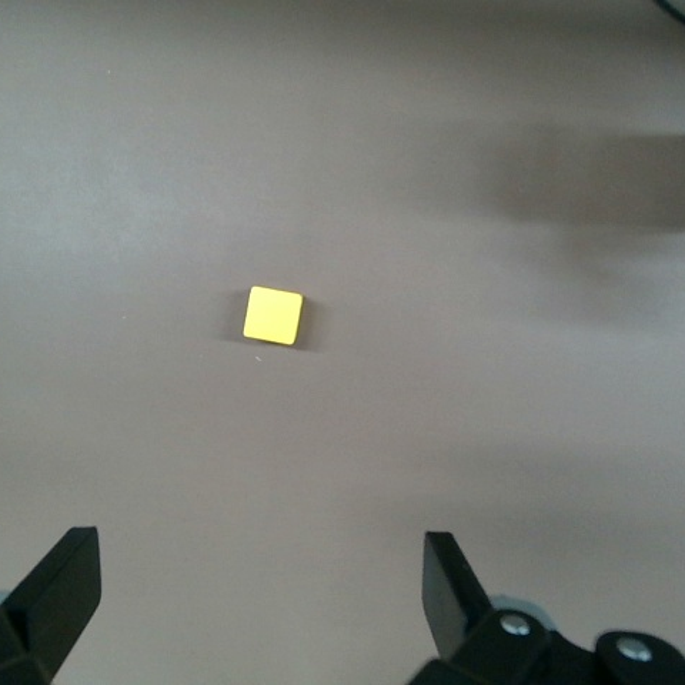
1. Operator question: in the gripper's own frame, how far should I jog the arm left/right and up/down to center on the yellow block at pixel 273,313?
Left by 1.5 cm; up by 4.7 cm.
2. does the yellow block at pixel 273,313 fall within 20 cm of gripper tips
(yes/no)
No.
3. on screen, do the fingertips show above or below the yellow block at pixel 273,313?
Below.
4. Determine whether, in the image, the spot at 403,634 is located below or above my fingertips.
Below.
